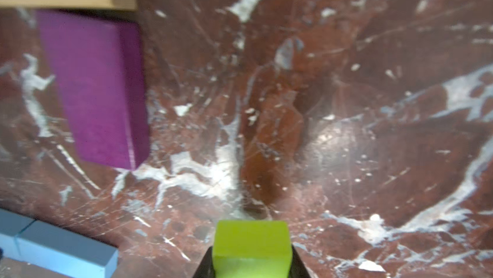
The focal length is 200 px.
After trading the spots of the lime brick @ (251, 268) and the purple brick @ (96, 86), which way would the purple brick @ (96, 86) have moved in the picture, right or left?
right
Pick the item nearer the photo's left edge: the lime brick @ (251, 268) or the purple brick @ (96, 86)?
the purple brick
